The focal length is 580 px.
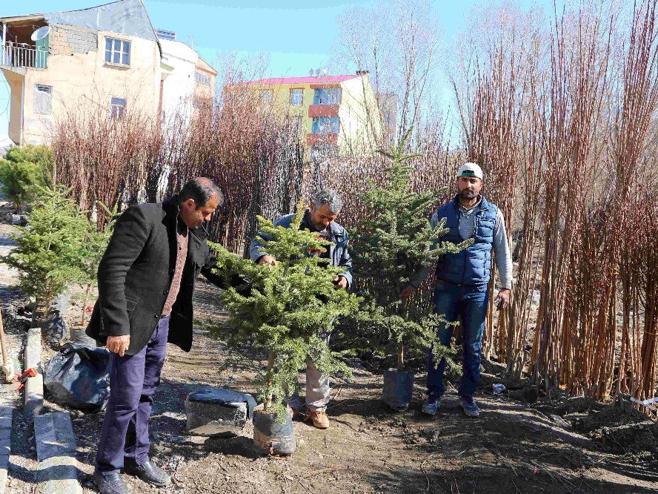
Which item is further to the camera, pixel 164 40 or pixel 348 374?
pixel 164 40

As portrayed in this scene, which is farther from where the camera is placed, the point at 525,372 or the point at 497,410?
the point at 525,372

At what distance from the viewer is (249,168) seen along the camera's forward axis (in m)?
9.83

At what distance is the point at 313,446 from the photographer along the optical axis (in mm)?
3953

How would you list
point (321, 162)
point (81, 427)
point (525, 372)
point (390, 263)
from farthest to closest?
point (321, 162), point (525, 372), point (390, 263), point (81, 427)

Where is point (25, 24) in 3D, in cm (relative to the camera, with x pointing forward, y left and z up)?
(2831, 1477, 1084)

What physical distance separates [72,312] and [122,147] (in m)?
4.51

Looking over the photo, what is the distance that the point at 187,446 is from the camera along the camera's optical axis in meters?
3.77

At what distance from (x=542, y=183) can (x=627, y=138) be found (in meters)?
1.45

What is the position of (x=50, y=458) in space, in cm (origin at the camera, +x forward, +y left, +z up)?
(330, 158, -120)

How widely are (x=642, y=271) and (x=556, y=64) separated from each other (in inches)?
76.4

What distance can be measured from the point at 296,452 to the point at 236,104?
26.8 ft

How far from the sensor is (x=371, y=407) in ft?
15.6

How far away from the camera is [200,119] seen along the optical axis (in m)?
10.7

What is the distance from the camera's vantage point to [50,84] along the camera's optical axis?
2760 cm

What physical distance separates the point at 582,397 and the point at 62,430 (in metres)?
4.09

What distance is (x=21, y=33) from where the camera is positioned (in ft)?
95.6

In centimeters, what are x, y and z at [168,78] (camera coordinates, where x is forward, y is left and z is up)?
(3602, 997, 1048)

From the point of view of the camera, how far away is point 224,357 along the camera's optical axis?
19.3 ft

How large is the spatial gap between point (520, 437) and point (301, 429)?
1625 millimetres

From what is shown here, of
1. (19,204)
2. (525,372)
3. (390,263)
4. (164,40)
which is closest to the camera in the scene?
(390,263)

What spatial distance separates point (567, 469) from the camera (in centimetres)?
384

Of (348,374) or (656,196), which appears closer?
(348,374)
